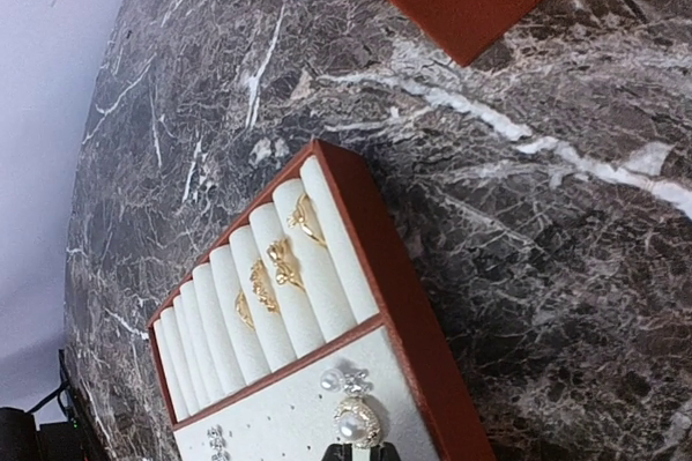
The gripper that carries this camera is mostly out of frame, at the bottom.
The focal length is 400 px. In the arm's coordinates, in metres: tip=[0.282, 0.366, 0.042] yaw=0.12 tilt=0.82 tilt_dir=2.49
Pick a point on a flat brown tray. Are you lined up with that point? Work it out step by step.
Flat brown tray: at (407, 327)
Where the gripper would land if it went straight down: (373, 452)
Offset right in the image ≈ 0.005 m
Offset up in the image ≈ 0.034 m
Image right, in the arm's axes = (cos(yaw), sin(yaw)) = (cos(0.12), sin(0.12)) = (0.993, 0.120)
Image up, in the arm's axes = (-sin(yaw), cos(yaw)) = (-0.120, 0.993)
Move = offset right × image right + offset up × image up = 0.005 × (0.993, 0.120) + 0.034 × (-0.120, 0.993) = (0.001, 0.034) m
Target = tip + move = (0.282, 0.366) + (0.001, 0.034) = (0.283, 0.400) m
Length of the move = √(0.001² + 0.034²) = 0.034 m
Lined up (within 0.02 m)? 0.034 ≥ 0.02, so no
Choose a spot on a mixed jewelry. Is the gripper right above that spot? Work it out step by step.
Mixed jewelry: at (220, 448)
Where the gripper would land if it went straight down: (373, 452)
Offset right in the image ≈ -0.081 m
Offset up in the image ≈ -0.023 m
Image right, in the arm's axes = (cos(yaw), sin(yaw)) = (cos(0.12), sin(0.12)) = (0.993, 0.120)
Image up, in the arm's axes = (-sin(yaw), cos(yaw)) = (-0.120, 0.993)
Move = offset right × image right + offset up × image up = -0.081 × (0.993, 0.120) + (-0.023) × (-0.120, 0.993) = (-0.078, -0.033) m
Target = tip + move = (0.282, 0.366) + (-0.078, -0.033) = (0.204, 0.333) m
Length of the move = √((-0.078)² + (-0.033)²) = 0.085 m
Lined up (within 0.02 m)? 0.085 ≥ 0.02, so no
